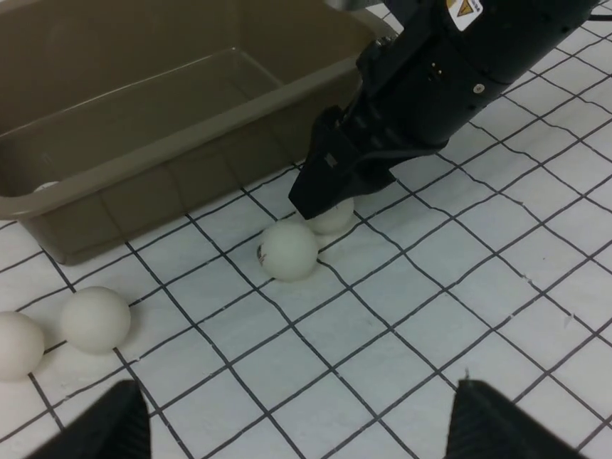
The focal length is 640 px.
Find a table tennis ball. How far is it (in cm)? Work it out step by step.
Position in the image: (8, 336)
Endpoints: (7, 312), (7, 380)
Apparent size = 380 - 312 = 68 px
Actual size ~ 3.8 cm
Depth = focal length * actual size / apparent size = 640 * 3.8 / 68 = 35.8 cm
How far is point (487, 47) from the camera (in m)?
0.29
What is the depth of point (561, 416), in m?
0.36
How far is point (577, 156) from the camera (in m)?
0.50
